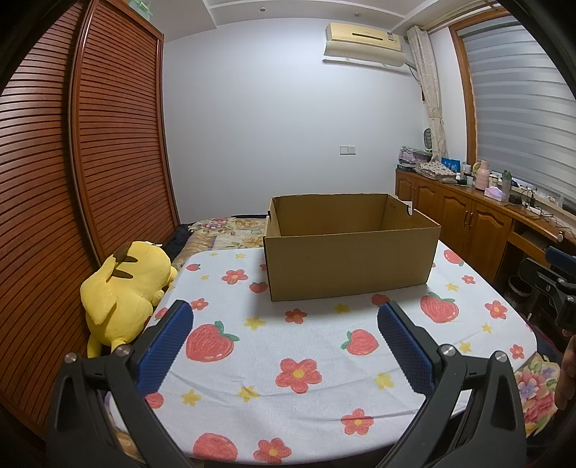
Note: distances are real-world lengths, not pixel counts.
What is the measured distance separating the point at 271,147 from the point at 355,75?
1204 millimetres

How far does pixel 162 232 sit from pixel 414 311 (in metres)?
1.192

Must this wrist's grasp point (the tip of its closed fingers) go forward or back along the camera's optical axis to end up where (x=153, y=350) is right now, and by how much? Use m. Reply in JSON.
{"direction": "back", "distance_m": 0.064}

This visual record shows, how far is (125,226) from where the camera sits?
0.742m

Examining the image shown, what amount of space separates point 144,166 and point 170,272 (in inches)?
24.51

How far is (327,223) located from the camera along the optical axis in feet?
1.809

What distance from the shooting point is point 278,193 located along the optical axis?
88.79 inches

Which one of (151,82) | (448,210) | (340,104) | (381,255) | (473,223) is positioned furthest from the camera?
(340,104)

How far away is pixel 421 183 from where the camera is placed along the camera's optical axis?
1770 mm

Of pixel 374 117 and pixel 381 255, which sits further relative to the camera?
pixel 374 117

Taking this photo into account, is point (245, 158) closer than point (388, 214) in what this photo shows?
No

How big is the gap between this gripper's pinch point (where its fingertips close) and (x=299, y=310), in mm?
230

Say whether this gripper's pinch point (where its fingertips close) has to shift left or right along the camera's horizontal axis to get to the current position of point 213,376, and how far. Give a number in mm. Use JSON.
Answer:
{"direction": "left", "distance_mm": 92}

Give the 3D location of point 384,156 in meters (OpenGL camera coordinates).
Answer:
(1.070, 0.897, -2.139)

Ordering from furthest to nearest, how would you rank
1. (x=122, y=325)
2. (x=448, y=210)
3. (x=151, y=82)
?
1. (x=448, y=210)
2. (x=151, y=82)
3. (x=122, y=325)

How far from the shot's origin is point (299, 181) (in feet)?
7.279

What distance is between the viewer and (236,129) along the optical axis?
194.5cm

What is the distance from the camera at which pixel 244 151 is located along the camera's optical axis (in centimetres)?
204.9

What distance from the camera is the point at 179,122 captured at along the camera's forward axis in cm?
184.6

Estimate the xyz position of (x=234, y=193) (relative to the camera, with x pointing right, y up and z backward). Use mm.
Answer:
(-535, 472, -2220)

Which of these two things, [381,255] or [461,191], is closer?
[381,255]

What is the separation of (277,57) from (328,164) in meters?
1.265

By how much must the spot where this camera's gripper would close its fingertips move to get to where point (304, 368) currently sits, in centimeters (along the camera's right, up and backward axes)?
(2.2, -12.8, -11.2)

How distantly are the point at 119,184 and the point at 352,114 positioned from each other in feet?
6.955

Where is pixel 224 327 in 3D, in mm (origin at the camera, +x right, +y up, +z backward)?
(-97, -138, -315)

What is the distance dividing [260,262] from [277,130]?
186.0cm

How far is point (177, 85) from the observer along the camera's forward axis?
167.0 cm
